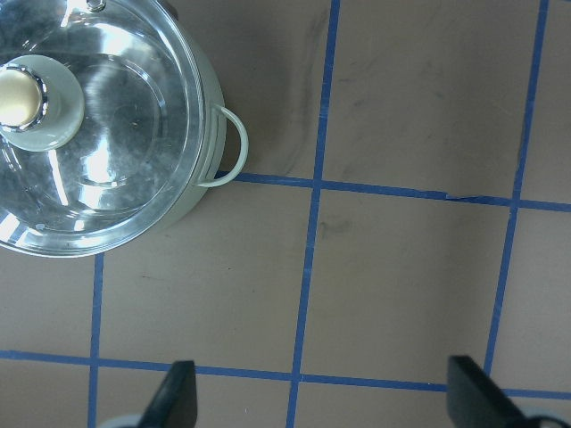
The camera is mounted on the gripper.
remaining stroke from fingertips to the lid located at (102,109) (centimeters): 19.0
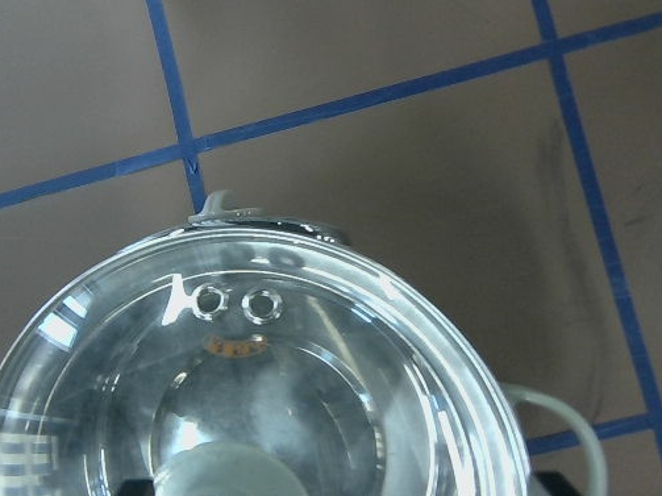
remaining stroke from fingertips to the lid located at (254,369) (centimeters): 16.3
